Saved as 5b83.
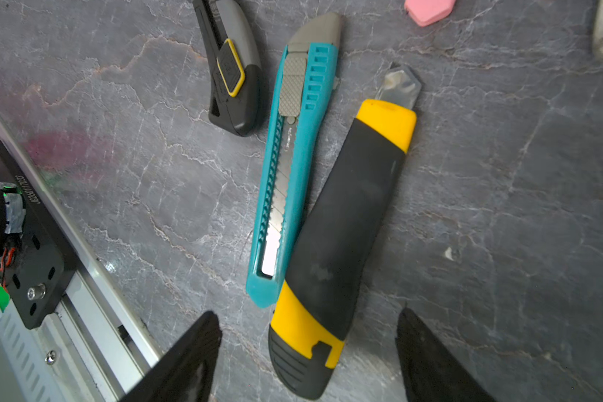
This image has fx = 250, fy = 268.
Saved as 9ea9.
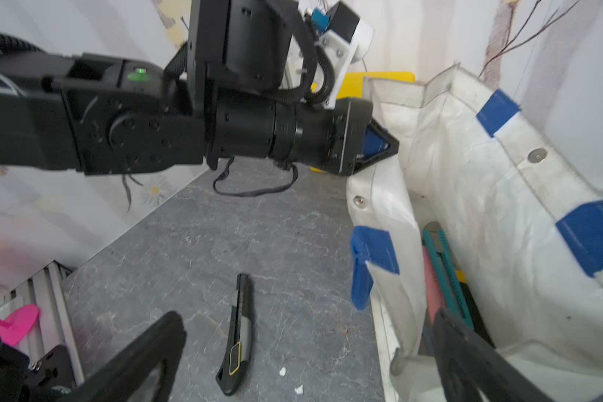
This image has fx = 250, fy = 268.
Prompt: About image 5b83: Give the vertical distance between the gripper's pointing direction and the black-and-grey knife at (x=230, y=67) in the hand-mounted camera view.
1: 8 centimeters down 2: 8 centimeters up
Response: 2

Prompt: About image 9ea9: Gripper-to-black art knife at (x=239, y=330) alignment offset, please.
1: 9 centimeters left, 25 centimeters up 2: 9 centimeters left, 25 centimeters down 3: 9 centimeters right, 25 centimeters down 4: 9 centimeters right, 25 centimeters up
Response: 2

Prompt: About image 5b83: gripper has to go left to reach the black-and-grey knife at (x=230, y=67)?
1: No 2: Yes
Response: 2

